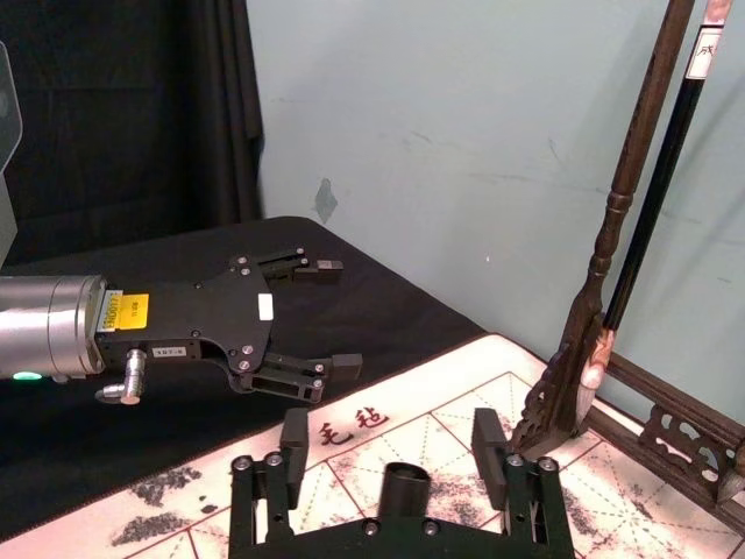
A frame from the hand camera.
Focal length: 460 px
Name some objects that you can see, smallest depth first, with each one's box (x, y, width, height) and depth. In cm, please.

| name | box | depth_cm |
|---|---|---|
| white calligraphy practice mat | [0, 335, 745, 224] | 38.0 |
| black curtain | [0, 0, 262, 263] | 81.3 |

